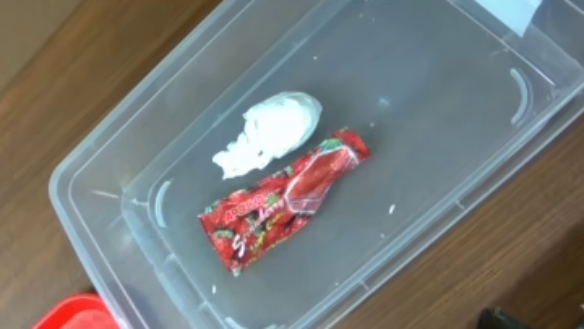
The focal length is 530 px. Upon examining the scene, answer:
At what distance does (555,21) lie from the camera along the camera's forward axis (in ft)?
1.123

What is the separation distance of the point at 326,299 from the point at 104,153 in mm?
186

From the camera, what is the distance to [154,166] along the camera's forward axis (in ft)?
1.422

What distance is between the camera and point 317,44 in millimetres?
429

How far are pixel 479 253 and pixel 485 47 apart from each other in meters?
0.146

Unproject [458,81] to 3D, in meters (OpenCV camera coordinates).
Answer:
(0.117, -0.060, 0.395)

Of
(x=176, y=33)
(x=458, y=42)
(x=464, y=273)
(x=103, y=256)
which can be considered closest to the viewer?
(x=103, y=256)

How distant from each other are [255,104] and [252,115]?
3.6 cm

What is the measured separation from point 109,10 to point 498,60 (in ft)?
1.143

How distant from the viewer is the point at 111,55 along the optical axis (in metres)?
0.482

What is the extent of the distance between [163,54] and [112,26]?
0.224ft

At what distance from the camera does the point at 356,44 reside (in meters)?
0.420

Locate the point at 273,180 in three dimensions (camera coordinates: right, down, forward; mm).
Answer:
(-15, 12, 397)

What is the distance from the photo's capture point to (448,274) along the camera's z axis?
1.223 feet

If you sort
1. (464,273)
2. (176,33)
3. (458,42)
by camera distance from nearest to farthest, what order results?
1. (464,273)
2. (458,42)
3. (176,33)

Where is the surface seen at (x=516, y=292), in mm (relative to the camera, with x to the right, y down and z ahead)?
(141, 81, 361)

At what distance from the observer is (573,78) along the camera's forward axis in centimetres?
37.4

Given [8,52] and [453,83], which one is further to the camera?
[8,52]

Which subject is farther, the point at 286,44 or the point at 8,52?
the point at 8,52

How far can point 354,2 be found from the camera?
1.404ft

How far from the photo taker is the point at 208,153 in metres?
0.433

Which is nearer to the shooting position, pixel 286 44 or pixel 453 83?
pixel 453 83

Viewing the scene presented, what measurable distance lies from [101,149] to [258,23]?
5.69 inches
